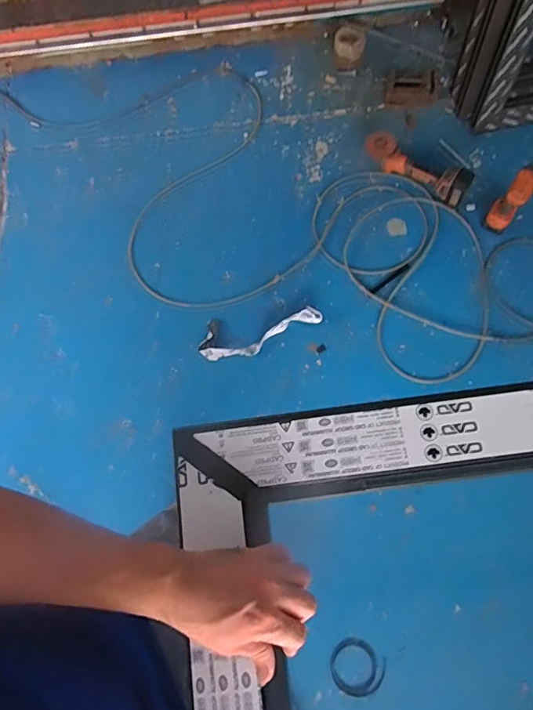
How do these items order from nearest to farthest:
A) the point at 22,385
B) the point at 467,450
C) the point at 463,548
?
1. the point at 467,450
2. the point at 463,548
3. the point at 22,385

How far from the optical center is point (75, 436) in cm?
141.8

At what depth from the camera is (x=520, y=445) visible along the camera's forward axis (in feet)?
1.59

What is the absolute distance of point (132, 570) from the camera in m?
0.38

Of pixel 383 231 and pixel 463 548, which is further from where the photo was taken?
pixel 383 231

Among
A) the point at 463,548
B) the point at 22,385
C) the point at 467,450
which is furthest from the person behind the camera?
the point at 22,385

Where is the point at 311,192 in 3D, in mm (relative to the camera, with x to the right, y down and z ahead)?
(156, -564, 1620)

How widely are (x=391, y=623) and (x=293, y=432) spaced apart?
1.02 metres

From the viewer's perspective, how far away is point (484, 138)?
5.336 ft

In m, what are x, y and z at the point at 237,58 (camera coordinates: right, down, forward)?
(-0.112, -1.132, 1.783)

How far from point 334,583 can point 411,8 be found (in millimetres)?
2019

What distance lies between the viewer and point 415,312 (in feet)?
4.84

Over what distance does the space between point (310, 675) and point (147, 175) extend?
5.422 ft

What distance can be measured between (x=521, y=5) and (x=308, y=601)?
5.221 ft

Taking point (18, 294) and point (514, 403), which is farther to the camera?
point (18, 294)

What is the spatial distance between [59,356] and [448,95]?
161.0 cm

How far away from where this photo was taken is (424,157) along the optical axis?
1583mm

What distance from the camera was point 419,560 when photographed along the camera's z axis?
1276mm

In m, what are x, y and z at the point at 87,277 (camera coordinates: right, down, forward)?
(-0.607, -0.262, 1.584)

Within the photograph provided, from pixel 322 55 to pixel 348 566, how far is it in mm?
1786

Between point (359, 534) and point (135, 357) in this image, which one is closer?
point (359, 534)

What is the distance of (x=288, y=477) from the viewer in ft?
1.60

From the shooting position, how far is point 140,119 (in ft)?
5.79
